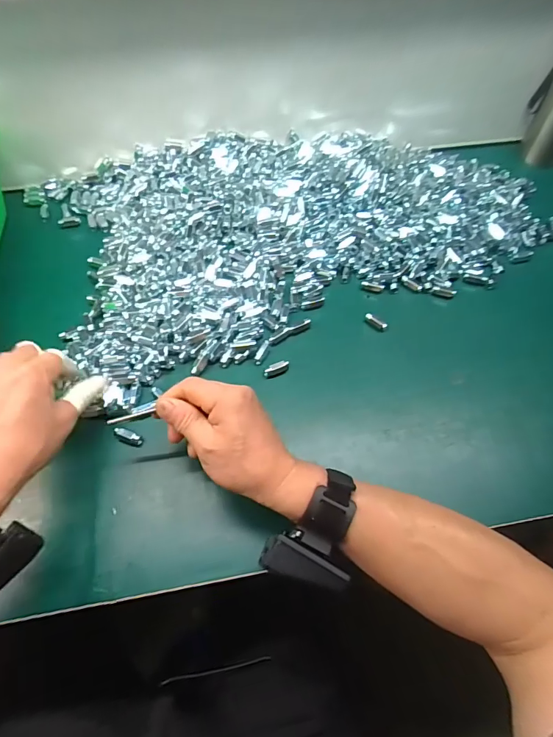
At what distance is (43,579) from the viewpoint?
1.234 ft

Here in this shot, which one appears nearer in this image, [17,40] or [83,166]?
[17,40]

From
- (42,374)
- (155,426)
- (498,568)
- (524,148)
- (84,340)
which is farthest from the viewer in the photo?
(524,148)

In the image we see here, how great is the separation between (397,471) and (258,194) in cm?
40.0

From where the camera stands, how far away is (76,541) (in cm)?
39.7

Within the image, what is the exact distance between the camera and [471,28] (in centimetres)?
56.9

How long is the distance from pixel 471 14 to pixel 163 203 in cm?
47.1

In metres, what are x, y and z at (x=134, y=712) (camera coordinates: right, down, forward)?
(-0.155, 0.376, 0.467)

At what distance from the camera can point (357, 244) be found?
546mm

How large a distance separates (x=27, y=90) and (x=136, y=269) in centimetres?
27.2

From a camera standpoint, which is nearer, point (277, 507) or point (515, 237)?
point (277, 507)

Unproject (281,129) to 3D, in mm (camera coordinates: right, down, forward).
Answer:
(7, -351, 628)

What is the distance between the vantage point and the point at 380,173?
0.591m

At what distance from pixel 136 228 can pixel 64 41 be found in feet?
0.740

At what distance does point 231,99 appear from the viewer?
58.6cm

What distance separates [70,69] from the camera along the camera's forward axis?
0.533 metres

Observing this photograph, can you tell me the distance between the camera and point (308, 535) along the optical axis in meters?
0.350

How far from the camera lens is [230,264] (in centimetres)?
54.7

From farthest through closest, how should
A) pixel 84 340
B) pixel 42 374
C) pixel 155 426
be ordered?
pixel 84 340 → pixel 155 426 → pixel 42 374

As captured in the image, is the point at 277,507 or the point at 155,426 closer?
the point at 277,507

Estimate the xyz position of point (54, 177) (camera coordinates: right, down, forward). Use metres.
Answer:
(-0.321, -0.275, 0.617)

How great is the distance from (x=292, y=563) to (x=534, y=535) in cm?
103.7

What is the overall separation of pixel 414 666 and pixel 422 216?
0.949 meters
